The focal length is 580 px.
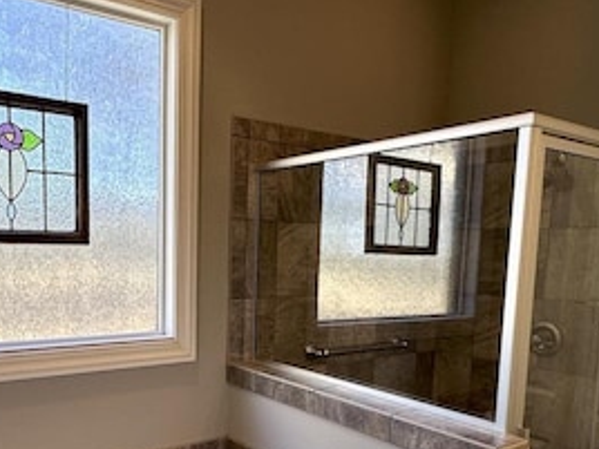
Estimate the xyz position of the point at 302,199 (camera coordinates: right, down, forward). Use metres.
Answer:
(-0.01, -0.08, 2.39)

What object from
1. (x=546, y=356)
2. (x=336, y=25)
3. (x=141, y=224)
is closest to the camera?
(x=546, y=356)

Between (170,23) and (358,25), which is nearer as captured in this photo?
(170,23)

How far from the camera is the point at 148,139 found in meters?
2.09

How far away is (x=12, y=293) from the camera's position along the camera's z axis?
1.76 m

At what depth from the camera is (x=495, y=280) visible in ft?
6.23

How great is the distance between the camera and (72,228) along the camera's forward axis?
188 cm

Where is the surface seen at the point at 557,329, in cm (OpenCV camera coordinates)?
(73, 33, 179)

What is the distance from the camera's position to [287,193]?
7.78 feet

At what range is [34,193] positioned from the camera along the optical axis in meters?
1.81

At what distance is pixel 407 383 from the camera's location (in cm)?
205

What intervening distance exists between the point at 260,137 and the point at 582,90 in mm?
1325

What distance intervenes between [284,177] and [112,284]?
0.81 metres

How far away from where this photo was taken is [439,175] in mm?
2205

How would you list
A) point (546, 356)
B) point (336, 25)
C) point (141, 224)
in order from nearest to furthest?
point (546, 356), point (141, 224), point (336, 25)

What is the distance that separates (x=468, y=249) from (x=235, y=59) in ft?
3.70

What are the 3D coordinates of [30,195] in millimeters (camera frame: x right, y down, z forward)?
(-881, -89, 1797)

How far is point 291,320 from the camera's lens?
7.83 feet

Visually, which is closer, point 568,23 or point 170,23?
point 170,23

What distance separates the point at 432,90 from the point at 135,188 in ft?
5.41

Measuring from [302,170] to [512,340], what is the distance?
106 cm

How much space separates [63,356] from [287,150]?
1206 millimetres
